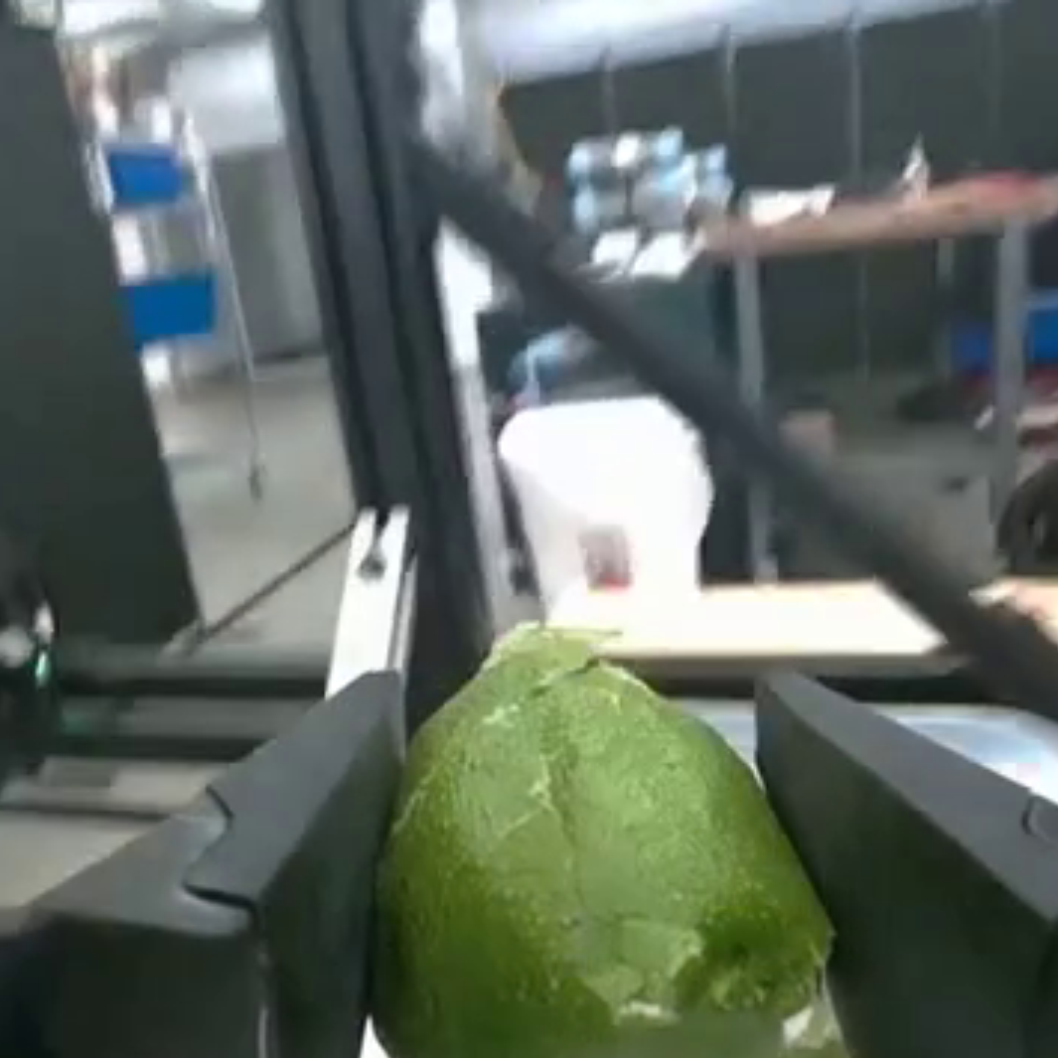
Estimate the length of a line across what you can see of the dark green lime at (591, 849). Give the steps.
Actual span: about 3.5 cm
Opposite edges: (385, 849), (791, 849)
Apparent span = 791 - 385 = 406 px
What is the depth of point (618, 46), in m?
3.29
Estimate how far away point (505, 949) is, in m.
0.07
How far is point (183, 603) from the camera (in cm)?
265.4
